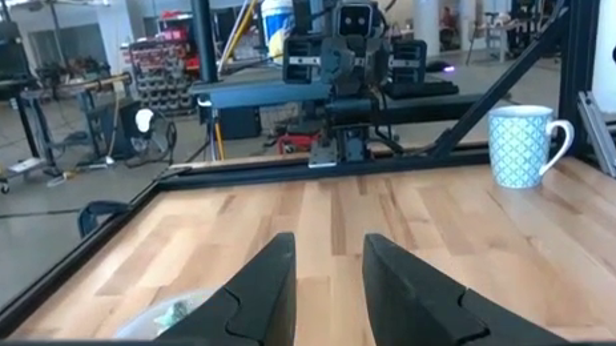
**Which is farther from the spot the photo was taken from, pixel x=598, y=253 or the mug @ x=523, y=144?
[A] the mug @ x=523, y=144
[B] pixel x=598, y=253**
[A] the mug @ x=523, y=144

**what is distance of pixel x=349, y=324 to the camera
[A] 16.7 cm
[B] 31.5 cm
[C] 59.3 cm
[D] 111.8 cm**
[B] 31.5 cm

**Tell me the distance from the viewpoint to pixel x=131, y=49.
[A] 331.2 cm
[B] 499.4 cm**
[A] 331.2 cm

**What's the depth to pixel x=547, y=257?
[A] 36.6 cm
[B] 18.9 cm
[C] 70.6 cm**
[A] 36.6 cm

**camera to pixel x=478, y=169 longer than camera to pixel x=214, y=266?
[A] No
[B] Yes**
[B] Yes

